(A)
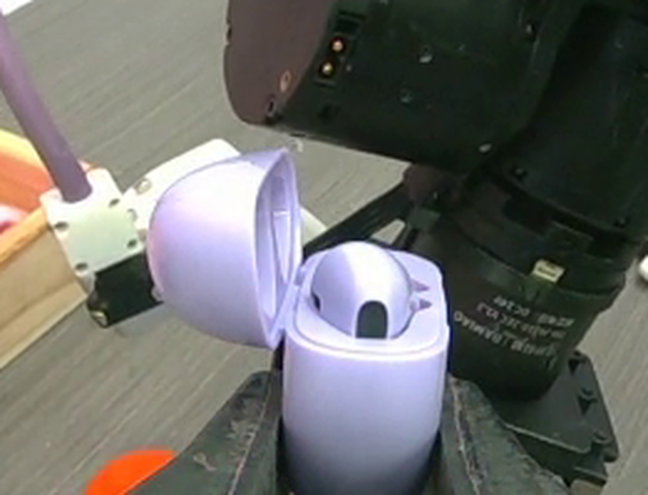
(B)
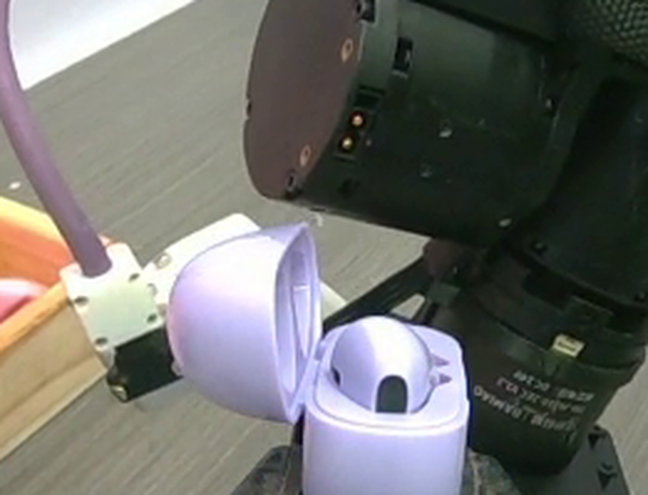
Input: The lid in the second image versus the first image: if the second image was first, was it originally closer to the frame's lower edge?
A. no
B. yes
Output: B. yes
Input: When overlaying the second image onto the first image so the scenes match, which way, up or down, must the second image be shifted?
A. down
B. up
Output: B. up
